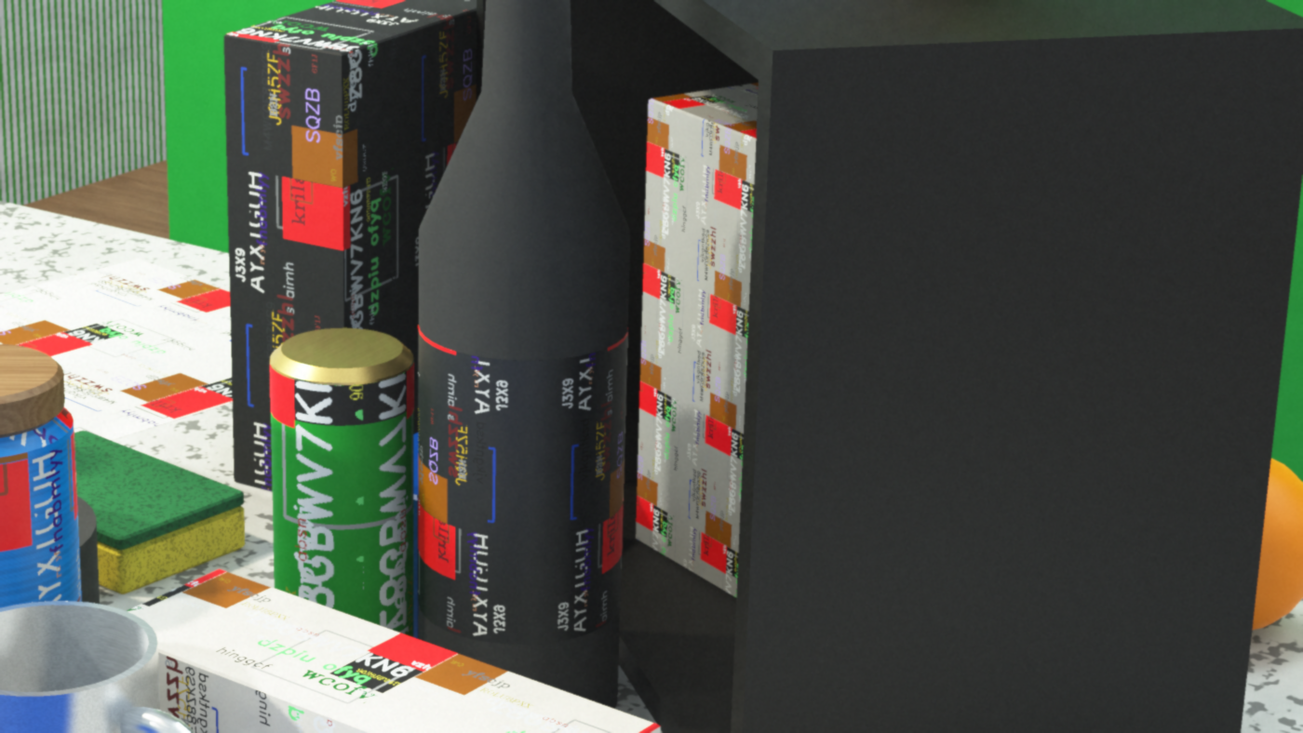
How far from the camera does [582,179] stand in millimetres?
992

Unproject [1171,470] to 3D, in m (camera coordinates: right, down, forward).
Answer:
(0.178, 0.036, 0.972)

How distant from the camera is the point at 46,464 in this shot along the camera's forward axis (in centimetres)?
96.6

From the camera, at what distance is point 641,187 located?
1.30 metres

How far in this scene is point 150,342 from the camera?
144.5 cm

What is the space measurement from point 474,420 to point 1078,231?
0.23 meters

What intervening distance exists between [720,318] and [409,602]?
6.54 inches

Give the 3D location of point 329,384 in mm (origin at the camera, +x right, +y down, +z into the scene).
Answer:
(-116, 7, 1025)

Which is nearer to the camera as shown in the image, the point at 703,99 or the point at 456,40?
the point at 703,99

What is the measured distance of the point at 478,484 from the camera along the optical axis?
101.2cm

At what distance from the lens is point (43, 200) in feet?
15.34

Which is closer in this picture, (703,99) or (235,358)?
(703,99)

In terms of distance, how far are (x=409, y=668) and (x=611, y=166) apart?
403 millimetres

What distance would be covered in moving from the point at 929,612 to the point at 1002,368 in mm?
89

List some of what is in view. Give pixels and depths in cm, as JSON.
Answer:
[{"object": "can", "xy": [344, 473], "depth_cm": 103.7}]

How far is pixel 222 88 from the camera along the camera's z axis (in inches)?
75.09

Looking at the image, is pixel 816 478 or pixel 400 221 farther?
pixel 400 221

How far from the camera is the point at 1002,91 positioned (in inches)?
35.63
